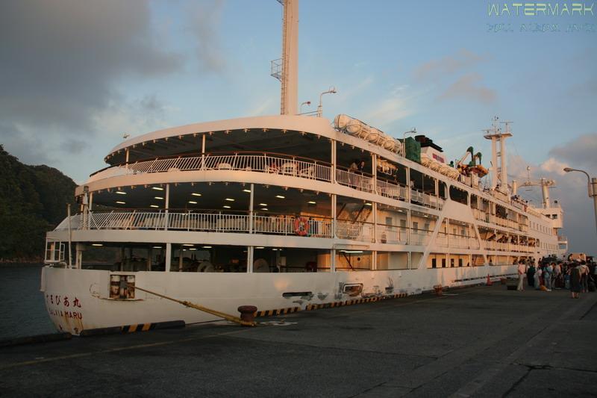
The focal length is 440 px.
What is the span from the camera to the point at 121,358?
926cm

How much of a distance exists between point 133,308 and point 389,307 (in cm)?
1054

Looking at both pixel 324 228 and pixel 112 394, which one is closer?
pixel 112 394

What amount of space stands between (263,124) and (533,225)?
51332mm

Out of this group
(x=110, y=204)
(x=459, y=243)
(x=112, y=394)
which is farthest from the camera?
(x=459, y=243)

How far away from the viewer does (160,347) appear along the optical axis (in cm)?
1043

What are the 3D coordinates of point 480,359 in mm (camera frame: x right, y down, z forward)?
(3717, 3282, 9102)

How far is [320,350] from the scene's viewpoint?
33.6 feet

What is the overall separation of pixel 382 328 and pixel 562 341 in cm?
475

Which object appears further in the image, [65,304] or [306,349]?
[65,304]

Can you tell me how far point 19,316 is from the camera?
31906mm

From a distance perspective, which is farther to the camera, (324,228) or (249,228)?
(324,228)

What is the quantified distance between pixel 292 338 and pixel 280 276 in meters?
5.43

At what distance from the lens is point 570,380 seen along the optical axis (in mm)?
7434

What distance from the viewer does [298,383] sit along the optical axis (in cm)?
748

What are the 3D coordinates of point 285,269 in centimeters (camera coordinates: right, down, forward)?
(-65, 351, 2205)

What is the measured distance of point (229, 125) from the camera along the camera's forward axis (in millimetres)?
18922

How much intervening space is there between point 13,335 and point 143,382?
74.6ft

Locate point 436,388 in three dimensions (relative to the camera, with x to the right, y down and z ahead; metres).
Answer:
(2.18, 3.00, 7.05)

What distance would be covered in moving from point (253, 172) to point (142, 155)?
10.1 m

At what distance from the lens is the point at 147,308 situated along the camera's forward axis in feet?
47.7

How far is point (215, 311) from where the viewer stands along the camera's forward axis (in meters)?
14.6

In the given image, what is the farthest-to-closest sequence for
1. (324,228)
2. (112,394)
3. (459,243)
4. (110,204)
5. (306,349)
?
(459,243), (110,204), (324,228), (306,349), (112,394)
